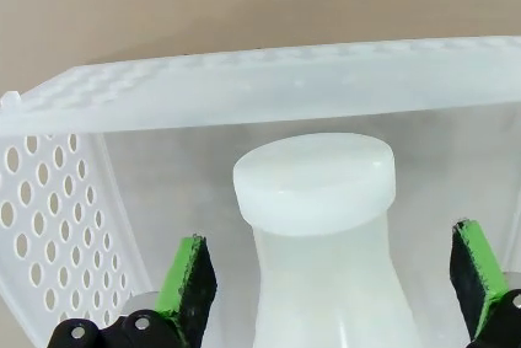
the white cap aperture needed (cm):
4.9
